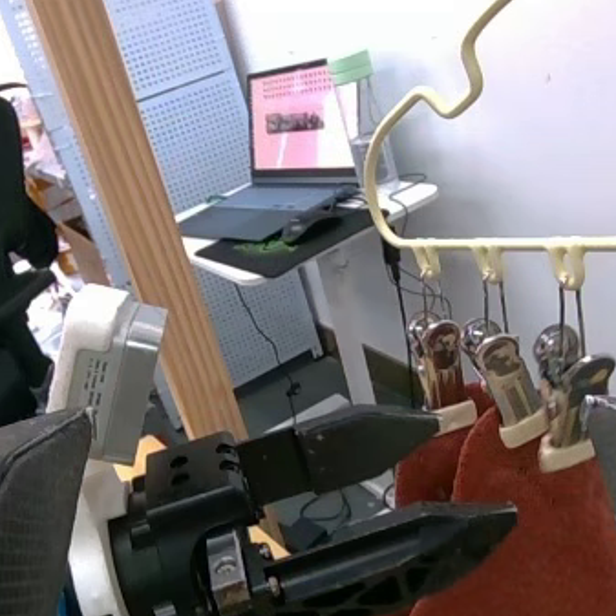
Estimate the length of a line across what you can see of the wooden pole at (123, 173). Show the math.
True size: about 4.6 cm
Opposite edges: (96, 183), (155, 163)
Size in the image = sqrt((155 - 96)^2 + (183 - 163)^2) = 62 px
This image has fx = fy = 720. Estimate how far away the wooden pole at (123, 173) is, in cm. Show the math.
Distance = focal length * true size / size in the image = 720 * 4.6 / 62 = 53.4 cm
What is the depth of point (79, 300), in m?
0.199
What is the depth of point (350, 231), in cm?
114.0
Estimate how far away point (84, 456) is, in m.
0.104
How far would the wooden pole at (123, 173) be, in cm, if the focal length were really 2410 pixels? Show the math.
Distance = focal length * true size / size in the image = 2410 * 4.6 / 62 = 178.8 cm
